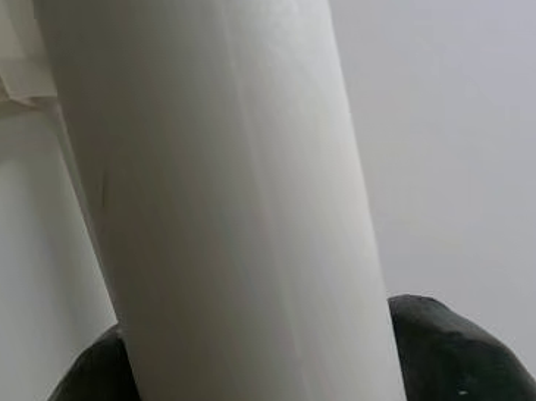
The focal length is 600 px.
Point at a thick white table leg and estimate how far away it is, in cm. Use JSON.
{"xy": [190, 43], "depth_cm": 5.7}
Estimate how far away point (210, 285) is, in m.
0.060
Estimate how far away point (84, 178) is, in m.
0.067
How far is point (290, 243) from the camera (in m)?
0.060
